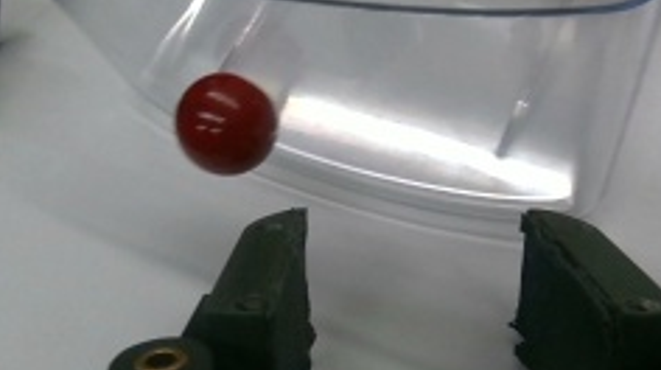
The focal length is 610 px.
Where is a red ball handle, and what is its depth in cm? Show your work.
Pixel: (228, 124)
Edges: (179, 101), (272, 147)
Apparent span = sqrt((272 - 179)^2 + (147 - 101)^2) = 104 px
Actual span: about 1.6 cm
Distance from the camera = focal length * actual span / apparent span = 610 * 1.6 / 104 = 9.4 cm
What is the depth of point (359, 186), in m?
0.138
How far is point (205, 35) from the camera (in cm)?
17.6
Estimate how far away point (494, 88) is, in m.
0.147
